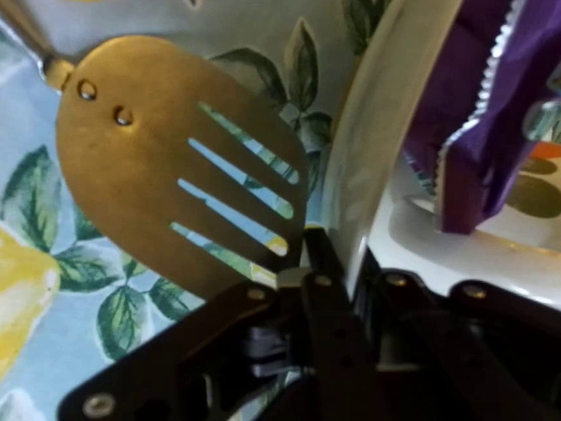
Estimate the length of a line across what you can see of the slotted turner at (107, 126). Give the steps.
True span ≈ 4.9 cm
Opposite edges: (67, 183), (169, 42)
Apparent span = √((169 − 67)² + (183 − 42)²) = 174 px
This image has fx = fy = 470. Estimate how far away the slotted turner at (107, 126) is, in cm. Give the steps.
Depth = focal length × true span ÷ apparent span = 470 × 4.9 ÷ 174 = 13.2 cm
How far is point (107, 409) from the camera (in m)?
0.08
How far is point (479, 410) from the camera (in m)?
0.07
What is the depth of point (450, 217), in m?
0.17
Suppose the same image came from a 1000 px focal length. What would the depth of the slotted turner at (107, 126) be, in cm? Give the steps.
Depth = focal length × true span ÷ apparent span = 1000 × 4.9 ÷ 174 = 28.2 cm
